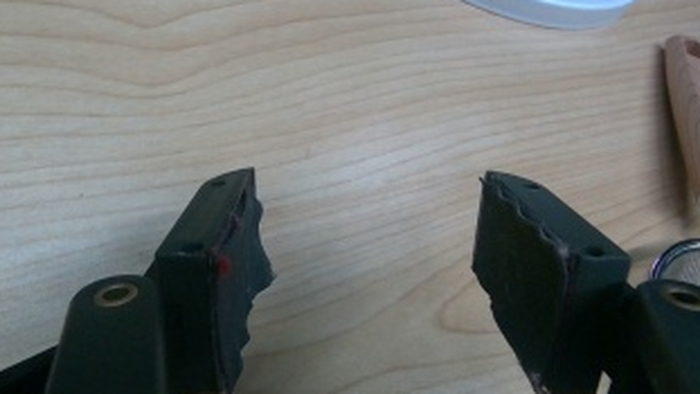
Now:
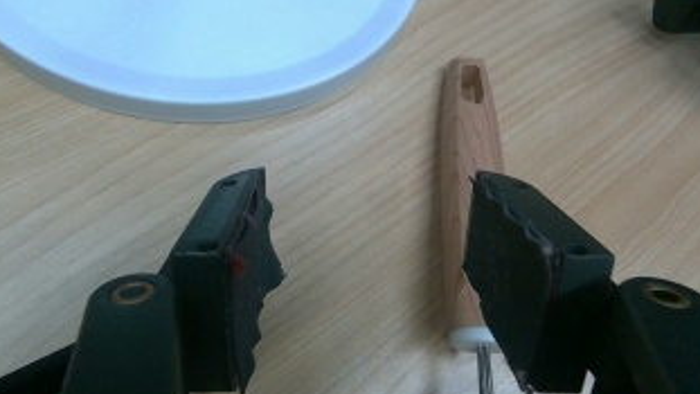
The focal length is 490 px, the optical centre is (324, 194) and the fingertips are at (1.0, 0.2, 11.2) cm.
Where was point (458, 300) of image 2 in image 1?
out of view
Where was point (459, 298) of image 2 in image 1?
out of view
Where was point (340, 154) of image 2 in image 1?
[586, 68]
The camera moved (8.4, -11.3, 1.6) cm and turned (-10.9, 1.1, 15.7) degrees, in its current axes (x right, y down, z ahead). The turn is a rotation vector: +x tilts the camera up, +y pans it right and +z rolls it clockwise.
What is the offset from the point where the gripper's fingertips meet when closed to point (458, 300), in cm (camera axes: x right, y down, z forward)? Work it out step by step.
Match in image 1: out of view, so can't triangulate
Depth by eye ≈ 15.4 cm
Right of the camera = (x − centre x) × depth ÷ focal length = (458 − 324) × 15.4 ÷ 490 = 4.2 cm
Down from the camera = (y − centre y) × depth ÷ focal length = (300 − 194) × 15.4 ÷ 490 = 3.3 cm
Offset = (right, down, depth) − fingertips = (4.2, 3.3, 15.4) − (1.0, 0.2, 11.2) = (3.2, 3.1, 4.2) cm
Would closing now pinch that exact spot? no
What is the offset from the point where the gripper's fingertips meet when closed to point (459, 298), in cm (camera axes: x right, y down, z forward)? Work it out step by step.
Match in image 1: out of view, so can't triangulate
Depth by eye ≈ 15.4 cm
Right of the camera = (x − centre x) × depth ÷ focal length = (459 − 324) × 15.4 ÷ 490 = 4.2 cm
Down from the camera = (y − centre y) × depth ÷ focal length = (298 − 194) × 15.4 ÷ 490 = 3.3 cm
Offset = (right, down, depth) − fingertips = (4.2, 3.3, 15.4) − (1.0, 0.2, 11.2) = (3.2, 3.1, 4.2) cm
Would closing now pinch that exact spot? no
